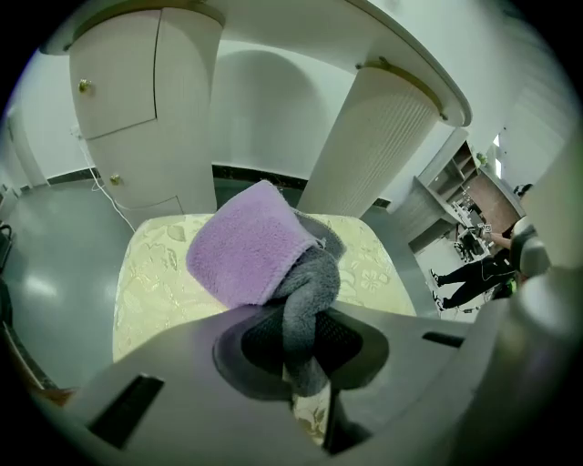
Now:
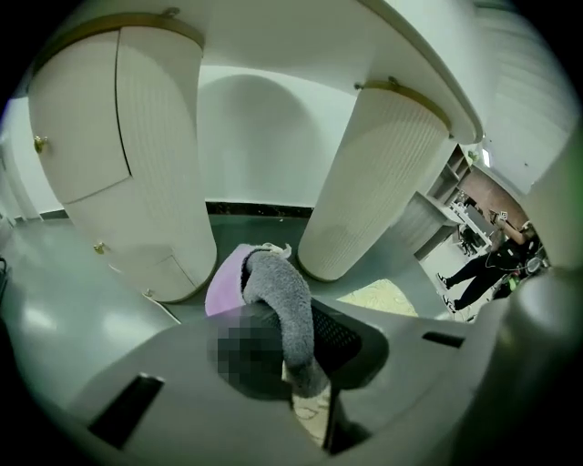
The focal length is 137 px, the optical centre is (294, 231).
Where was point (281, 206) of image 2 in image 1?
[282, 175]
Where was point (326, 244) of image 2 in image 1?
[318, 207]
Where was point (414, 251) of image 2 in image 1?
[409, 240]
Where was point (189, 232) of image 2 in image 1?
[195, 180]
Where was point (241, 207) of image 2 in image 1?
[244, 173]
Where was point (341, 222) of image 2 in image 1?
[332, 185]
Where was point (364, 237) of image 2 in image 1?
[353, 202]
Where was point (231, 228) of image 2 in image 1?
[233, 192]
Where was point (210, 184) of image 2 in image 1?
[217, 148]
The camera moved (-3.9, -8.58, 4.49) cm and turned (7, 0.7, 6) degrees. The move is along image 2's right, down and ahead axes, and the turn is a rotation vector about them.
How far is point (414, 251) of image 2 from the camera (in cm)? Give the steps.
Same point in image 1: (409, 240)
Lens distortion: too large to triangulate
Depth ≈ 106.1 cm
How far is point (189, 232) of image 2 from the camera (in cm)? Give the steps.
Same point in image 1: (195, 180)
Lens distortion: too large to triangulate
Depth ≈ 33.4 cm
